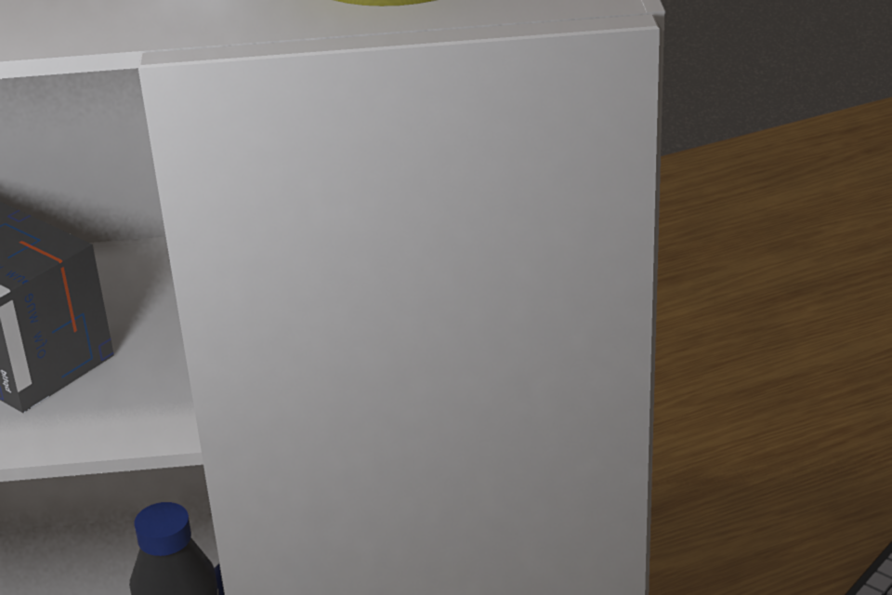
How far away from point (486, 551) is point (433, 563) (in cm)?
2.9

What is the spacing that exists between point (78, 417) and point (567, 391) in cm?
25.8

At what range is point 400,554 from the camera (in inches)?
34.71

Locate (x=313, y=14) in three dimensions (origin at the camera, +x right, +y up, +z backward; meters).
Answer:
(-0.059, 0.126, -0.752)

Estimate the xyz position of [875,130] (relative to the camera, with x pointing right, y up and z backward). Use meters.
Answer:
(0.518, 0.201, -2.029)

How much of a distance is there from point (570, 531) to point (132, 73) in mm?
362

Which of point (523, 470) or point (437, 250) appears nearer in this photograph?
point (437, 250)

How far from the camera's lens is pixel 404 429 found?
0.836 meters

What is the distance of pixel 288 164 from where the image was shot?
2.455 ft

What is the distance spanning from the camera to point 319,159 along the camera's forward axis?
748 millimetres

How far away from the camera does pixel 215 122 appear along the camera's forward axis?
734 mm

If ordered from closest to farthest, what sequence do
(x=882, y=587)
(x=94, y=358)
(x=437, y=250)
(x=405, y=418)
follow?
(x=437, y=250)
(x=405, y=418)
(x=94, y=358)
(x=882, y=587)

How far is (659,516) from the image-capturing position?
1474 mm

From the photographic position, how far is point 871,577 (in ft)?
4.509

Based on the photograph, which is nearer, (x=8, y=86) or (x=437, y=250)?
(x=437, y=250)

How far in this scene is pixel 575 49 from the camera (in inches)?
28.65

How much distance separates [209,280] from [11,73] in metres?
0.129

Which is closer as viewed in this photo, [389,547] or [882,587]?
[389,547]

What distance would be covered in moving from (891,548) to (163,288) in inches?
28.23

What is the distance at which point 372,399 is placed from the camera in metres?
0.824

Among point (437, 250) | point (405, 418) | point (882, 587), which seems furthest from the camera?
point (882, 587)

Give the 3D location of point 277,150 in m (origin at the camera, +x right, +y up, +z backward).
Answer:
(-0.075, 0.065, -0.744)

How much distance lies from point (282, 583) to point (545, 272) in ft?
0.757
